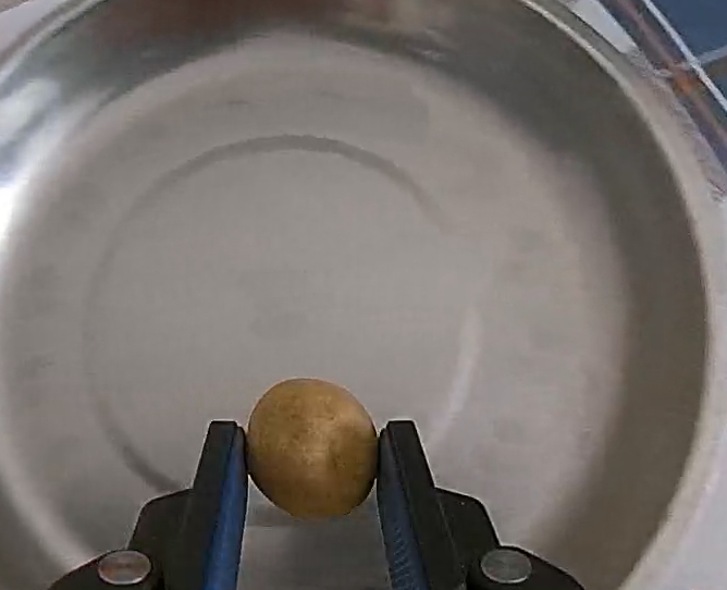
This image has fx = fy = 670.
the spot at <200, 503> distance from lens ... 9 centimeters
the spot at <461, 63> distance from lens ... 19 centimeters
nearer to lens (the spot at <360, 418> / the spot at <456, 415>) ... The spot at <360, 418>
line length the spot at <461, 63> to the spot at <456, 415> ... 10 centimeters
3D dist the spot at <237, 2> to the spot at <322, 281> ... 10 centimeters
est. distance the spot at <211, 273> to the spot at <360, 418> ... 8 centimeters
